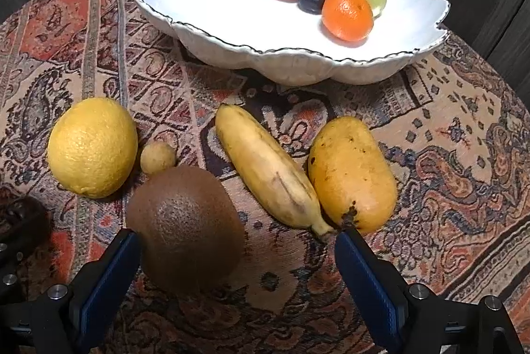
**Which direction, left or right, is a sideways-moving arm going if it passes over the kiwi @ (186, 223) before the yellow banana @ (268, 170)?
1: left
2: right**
2

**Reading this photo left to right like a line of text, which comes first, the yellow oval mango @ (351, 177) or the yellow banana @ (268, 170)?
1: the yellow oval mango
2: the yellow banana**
2

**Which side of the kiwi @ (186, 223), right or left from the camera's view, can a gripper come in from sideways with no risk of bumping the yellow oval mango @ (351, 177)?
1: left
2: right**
1

